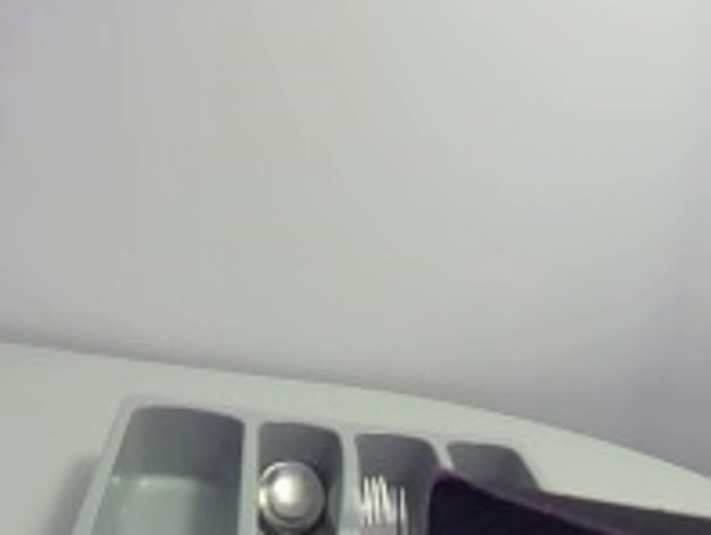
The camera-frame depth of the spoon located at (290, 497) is 51.6 cm.
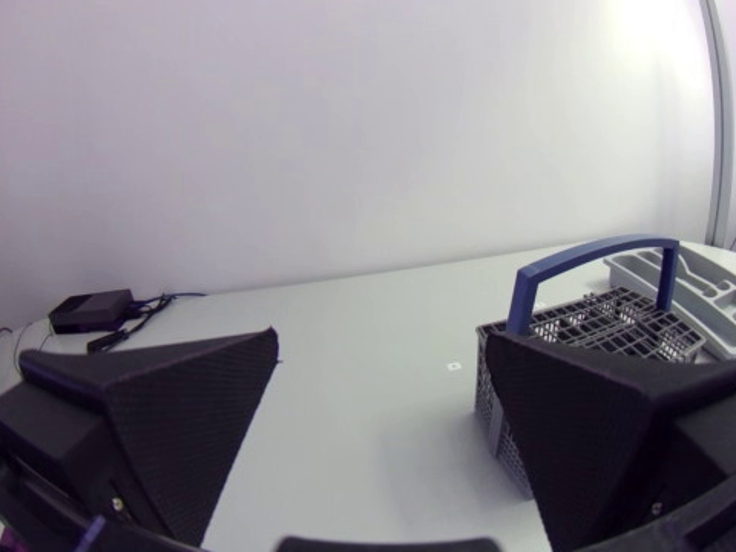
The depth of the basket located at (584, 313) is 32.2 cm.
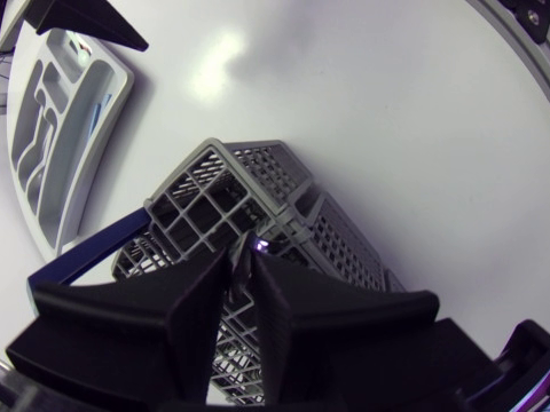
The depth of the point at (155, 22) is 22.9 cm.
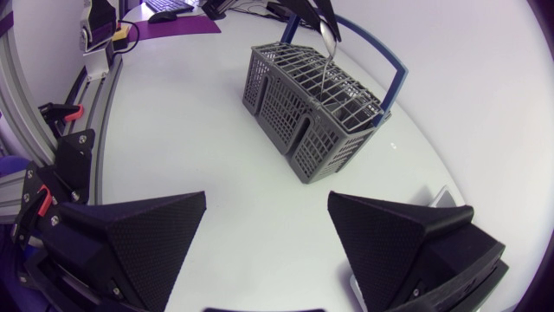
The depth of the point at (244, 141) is 32.4 cm.
